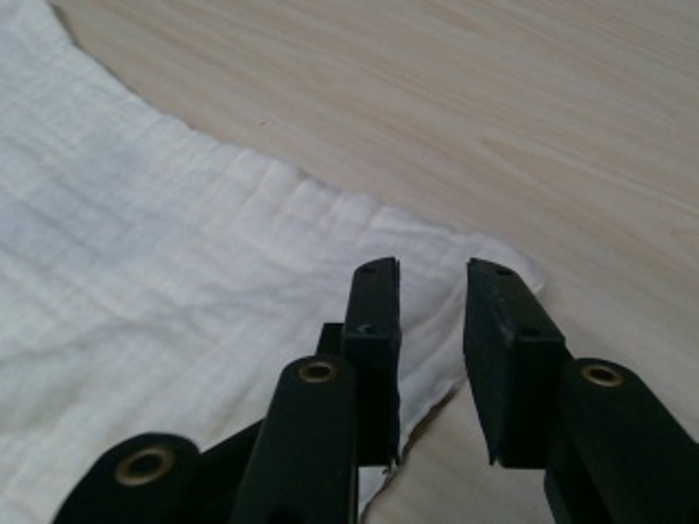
Prompt: Please identify which of pixel column 202, row 330 and pixel column 73, row 167 is nearest the camera.
Response: Pixel column 202, row 330.

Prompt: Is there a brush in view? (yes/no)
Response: No.

Prompt: What is the depth value of the cloth at column 86, row 252? Don't guess: give 'null' if it isn't shown.
Response: Roughly 17.7 cm.

